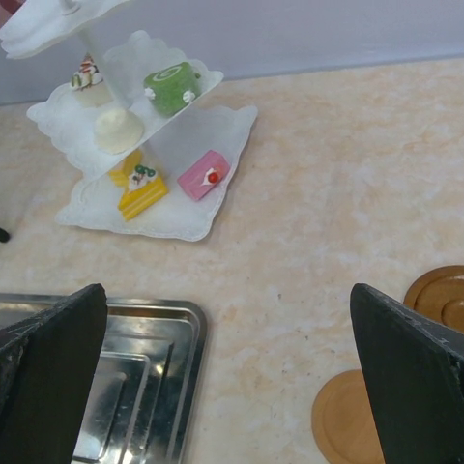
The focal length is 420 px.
- How wide is the yellow pastry at <146, 188> where the fingers would close on it? Round it.
- About 4 centimeters, judging by the image.
- Work out how long the yellow pastry at <146, 188> is. Round it.
- It's about 6 centimeters long.
- What distance is the pink pastry at <209, 169> from the camera at? Round it.
- It's 55 centimeters away.
- Give the depth of the yellow pastry at <146, 188> relative to the camera. Round it.
- The depth is 57 centimeters.
